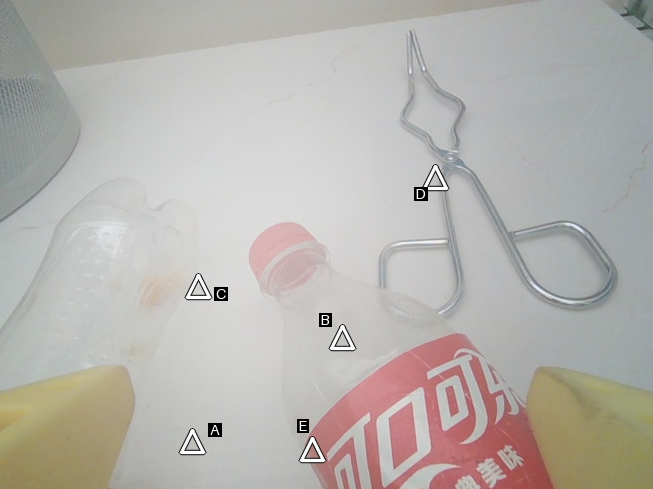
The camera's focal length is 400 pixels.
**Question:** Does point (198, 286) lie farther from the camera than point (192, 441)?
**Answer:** yes

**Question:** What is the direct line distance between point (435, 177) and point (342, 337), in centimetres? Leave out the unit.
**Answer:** 14.6

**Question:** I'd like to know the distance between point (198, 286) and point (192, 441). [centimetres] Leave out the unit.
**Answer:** 7.6

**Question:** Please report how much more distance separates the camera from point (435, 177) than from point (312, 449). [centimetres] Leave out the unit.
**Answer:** 12.7

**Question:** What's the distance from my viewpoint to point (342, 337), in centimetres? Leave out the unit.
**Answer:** 12.4

